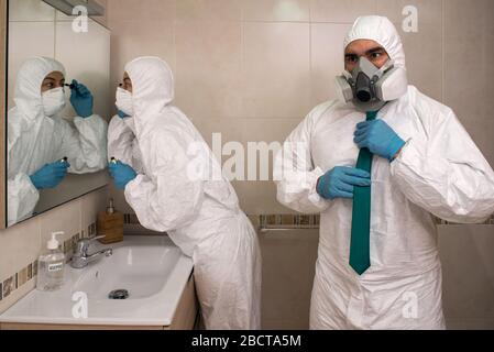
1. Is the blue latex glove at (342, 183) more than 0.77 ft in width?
no
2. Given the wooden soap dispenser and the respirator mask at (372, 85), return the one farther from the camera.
the wooden soap dispenser
